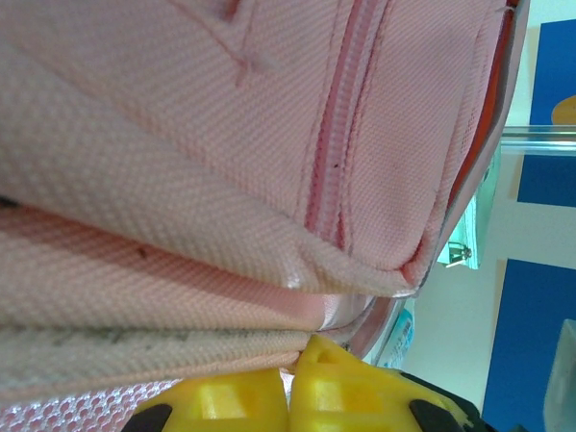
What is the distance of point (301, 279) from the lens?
0.256 ft

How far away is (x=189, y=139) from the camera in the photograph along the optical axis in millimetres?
62

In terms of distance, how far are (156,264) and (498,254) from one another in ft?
2.467

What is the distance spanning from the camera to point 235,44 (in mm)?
68

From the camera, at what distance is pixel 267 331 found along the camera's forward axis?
80mm

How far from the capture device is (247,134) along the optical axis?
0.071 meters

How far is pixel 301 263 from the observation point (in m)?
0.077

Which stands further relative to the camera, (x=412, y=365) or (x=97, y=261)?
(x=412, y=365)

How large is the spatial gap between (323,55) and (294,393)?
70 mm

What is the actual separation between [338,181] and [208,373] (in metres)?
0.051

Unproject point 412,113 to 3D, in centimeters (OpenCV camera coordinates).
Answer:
(3.6, -2.9, 10.9)

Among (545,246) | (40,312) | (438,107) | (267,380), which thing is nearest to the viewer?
(40,312)

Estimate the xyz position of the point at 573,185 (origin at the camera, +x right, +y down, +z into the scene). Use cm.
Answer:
(50.9, -5.5, 67.4)

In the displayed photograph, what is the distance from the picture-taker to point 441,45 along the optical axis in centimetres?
11.5

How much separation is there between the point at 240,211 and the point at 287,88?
1.16 inches

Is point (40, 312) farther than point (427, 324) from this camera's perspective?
No

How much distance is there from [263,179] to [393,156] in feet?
0.153

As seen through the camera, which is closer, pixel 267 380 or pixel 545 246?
pixel 267 380

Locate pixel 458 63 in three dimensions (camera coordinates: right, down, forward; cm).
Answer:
(5.5, -4.9, 12.3)

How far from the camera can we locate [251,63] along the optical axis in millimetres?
71

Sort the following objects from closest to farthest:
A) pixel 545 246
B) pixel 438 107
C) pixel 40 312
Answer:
pixel 40 312
pixel 438 107
pixel 545 246

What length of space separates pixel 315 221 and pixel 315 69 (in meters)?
0.034

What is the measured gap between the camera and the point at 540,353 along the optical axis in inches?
24.34
